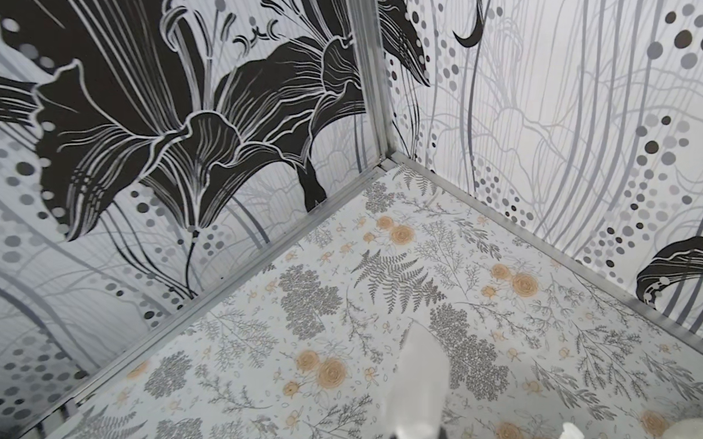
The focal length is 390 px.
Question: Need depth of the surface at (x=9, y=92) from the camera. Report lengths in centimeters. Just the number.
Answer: 45.6

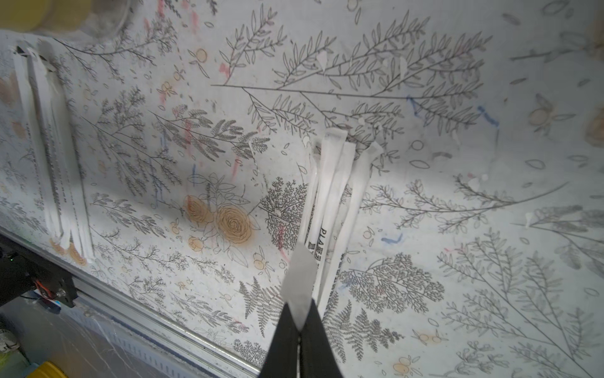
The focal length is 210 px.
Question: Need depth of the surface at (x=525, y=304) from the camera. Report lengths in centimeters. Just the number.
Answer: 14.0

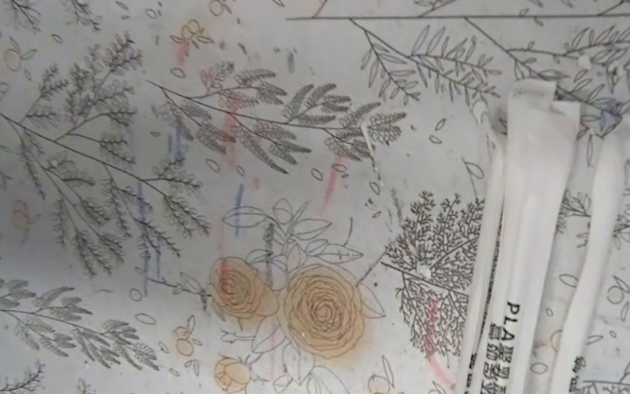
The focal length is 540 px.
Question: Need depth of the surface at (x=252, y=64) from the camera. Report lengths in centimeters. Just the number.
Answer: 22.7

